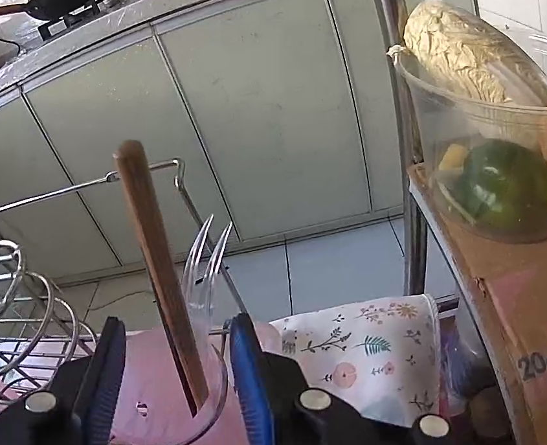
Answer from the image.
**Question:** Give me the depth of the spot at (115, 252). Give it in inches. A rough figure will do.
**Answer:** 47

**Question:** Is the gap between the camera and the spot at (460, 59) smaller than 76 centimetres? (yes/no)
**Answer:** yes

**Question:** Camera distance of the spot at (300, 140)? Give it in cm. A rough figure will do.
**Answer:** 99

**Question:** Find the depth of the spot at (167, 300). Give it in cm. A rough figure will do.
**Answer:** 11

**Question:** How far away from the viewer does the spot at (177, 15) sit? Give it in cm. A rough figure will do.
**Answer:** 78

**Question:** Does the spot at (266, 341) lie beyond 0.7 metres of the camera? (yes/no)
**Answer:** no

